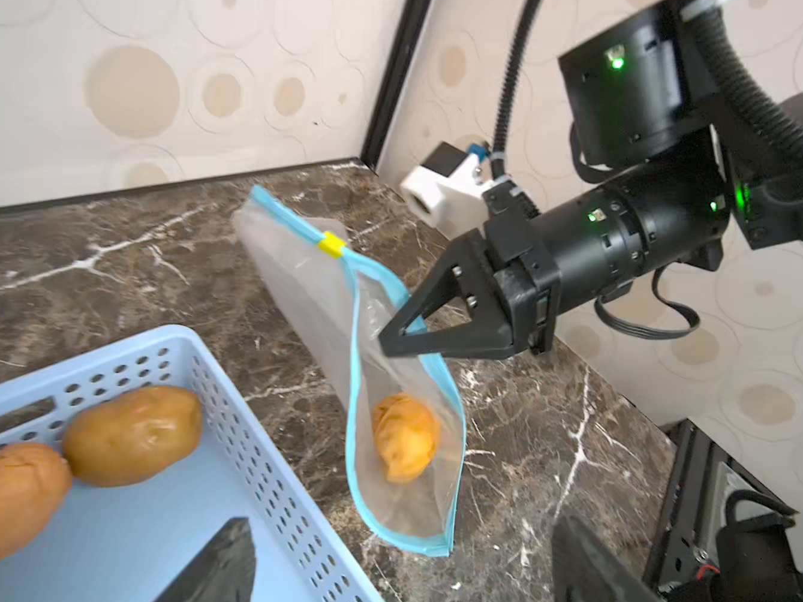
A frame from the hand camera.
* **finger-to-yellow slider @ (330, 243) gap (inches):** 7.2
